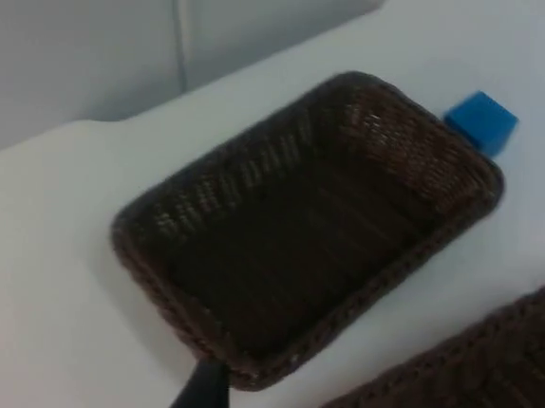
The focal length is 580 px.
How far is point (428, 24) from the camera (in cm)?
69.4
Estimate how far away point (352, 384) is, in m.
0.460
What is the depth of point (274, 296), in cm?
48.4
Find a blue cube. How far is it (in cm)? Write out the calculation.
Location: (480, 120)
Edges: (460, 103), (507, 141)
Span in the image = sqrt((507 - 460)^2 + (141 - 103)^2) = 60 px
Physical span ≈ 5.8 cm
Depth = focal length * physical span / span in the image = 580 * 5.8 / 60 = 56.1 cm
